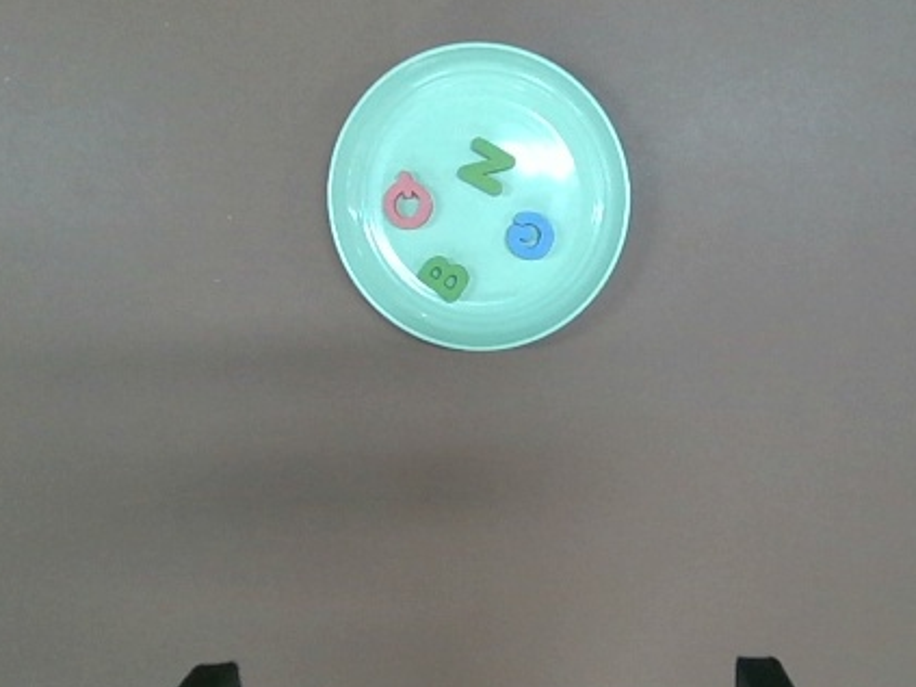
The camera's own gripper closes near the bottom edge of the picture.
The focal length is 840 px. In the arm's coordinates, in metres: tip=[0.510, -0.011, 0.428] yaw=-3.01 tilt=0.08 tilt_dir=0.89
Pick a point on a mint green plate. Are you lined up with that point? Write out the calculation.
Mint green plate: pixel (479, 183)
Spot straight below the gripper: (556, 351)
Offset right in the image ≈ -0.051 m
Offset up in the image ≈ 0.117 m
Image right, in the arm's axes = (cos(yaw), sin(yaw)) = (cos(-3.01), sin(-3.01)) = (-0.991, -0.131)
Image up, in the arm's axes = (-sin(yaw), cos(yaw)) = (0.131, -0.991)
Move = offset right * image right + offset up * image up = -0.051 * (-0.991, -0.131) + 0.117 * (0.131, -0.991) = (0.066, -0.109) m
Target = tip + move = (0.510, -0.011) + (0.066, -0.109) = (0.576, -0.120) m
Distance to move = sqrt(0.066^2 + (-0.109)^2) = 0.127 m
Lined up (within 0.02 m)? 0.127 >= 0.02, so no
